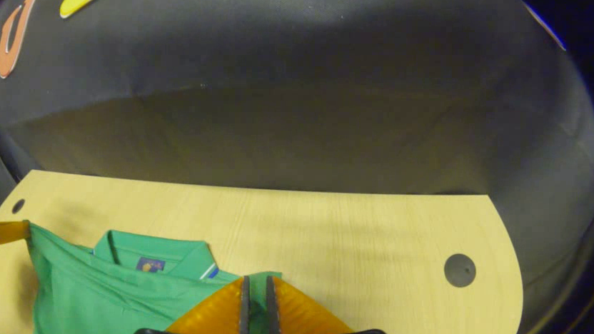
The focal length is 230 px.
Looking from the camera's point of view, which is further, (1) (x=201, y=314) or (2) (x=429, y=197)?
(2) (x=429, y=197)

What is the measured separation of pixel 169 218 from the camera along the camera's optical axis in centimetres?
26.5

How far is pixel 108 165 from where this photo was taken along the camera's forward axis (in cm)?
29.4

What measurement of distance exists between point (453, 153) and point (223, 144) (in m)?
0.28

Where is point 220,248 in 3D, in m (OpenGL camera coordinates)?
(-0.084, -0.106, -0.235)

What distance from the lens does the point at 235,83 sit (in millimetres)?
189

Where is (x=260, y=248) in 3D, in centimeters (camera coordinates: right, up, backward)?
(-3.9, -10.4, -23.9)

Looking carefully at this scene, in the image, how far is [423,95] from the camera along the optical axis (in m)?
0.18

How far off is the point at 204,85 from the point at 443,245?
34.7 cm

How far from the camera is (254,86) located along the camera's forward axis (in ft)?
0.63

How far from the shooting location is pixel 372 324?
0.16 metres

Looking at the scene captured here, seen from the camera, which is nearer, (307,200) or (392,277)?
(392,277)

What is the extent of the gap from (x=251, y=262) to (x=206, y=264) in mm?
49

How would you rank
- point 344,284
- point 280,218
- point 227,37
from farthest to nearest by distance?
point 280,218, point 344,284, point 227,37

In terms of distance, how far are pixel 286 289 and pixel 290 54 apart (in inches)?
7.59

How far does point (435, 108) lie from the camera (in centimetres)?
19.2

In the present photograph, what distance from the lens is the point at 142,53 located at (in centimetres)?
15.9

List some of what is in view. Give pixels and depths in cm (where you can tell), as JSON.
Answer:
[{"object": "table", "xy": [358, 247], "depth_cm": 24.4}, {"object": "shirt", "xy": [93, 310]}]
